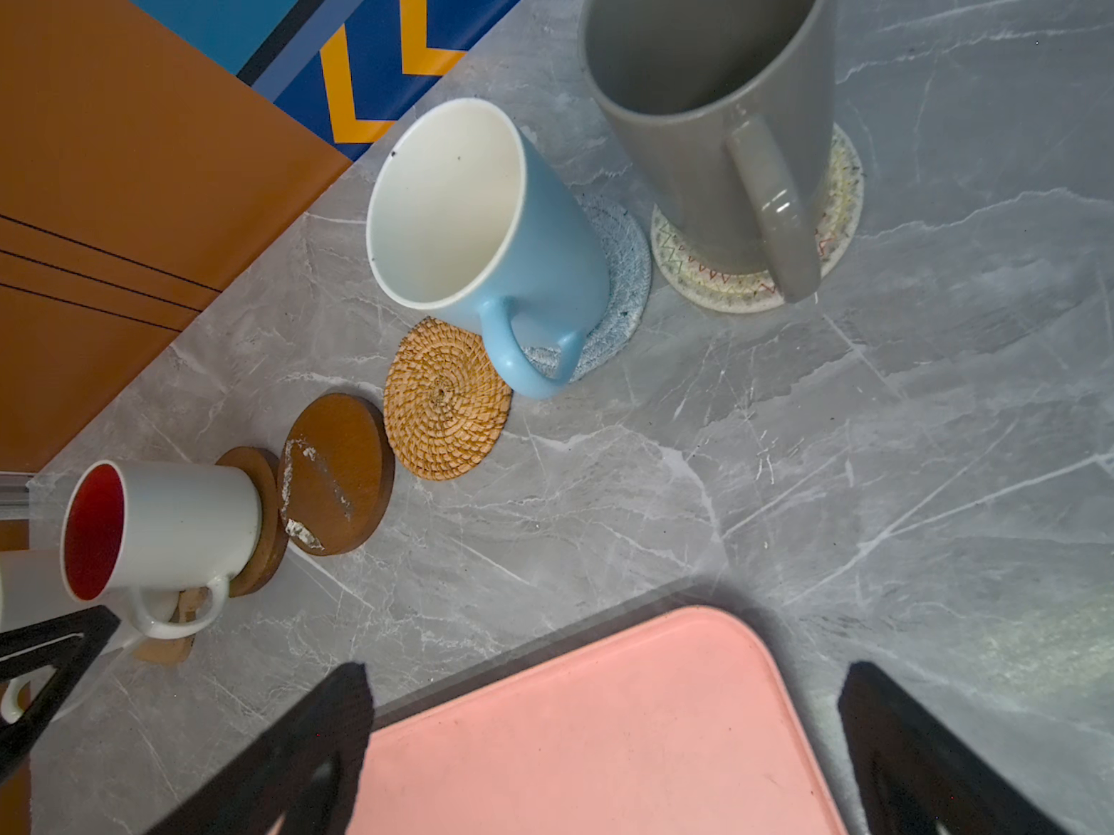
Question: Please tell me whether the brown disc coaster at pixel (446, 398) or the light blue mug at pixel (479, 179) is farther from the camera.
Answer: The brown disc coaster

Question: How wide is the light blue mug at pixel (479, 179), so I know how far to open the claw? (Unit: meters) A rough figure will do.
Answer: Approx. 0.07 m

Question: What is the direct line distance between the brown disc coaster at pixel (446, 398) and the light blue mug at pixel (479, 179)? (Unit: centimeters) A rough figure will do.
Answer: Approx. 14 cm

